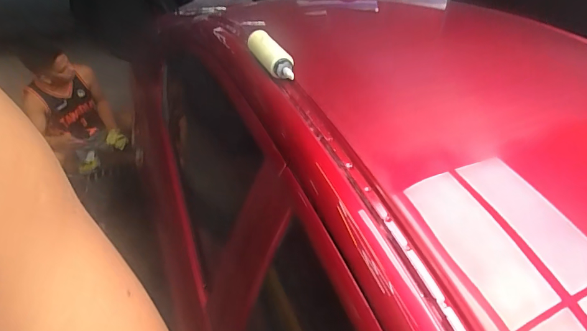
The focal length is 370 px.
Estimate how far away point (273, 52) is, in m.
0.781
